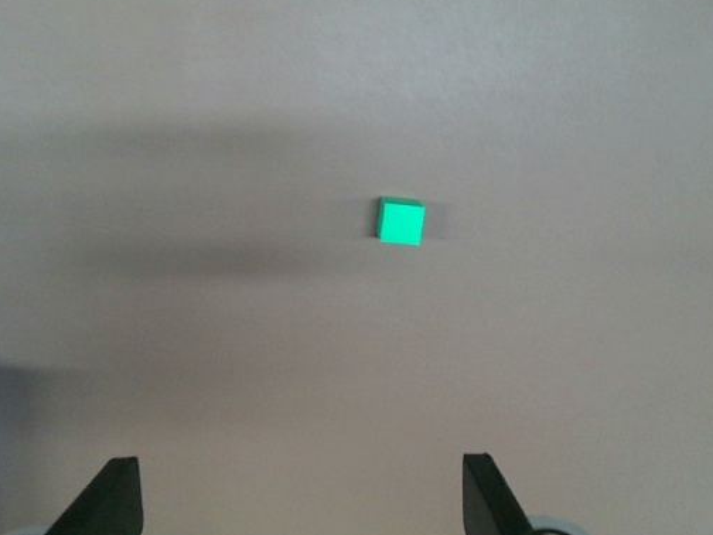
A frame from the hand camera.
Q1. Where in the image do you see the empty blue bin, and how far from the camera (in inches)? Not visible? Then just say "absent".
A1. absent

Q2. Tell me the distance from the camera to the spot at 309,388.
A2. 22.3 inches

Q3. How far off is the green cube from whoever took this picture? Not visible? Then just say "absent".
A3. 19.0 inches

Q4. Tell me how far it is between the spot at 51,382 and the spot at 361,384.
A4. 12.6 inches

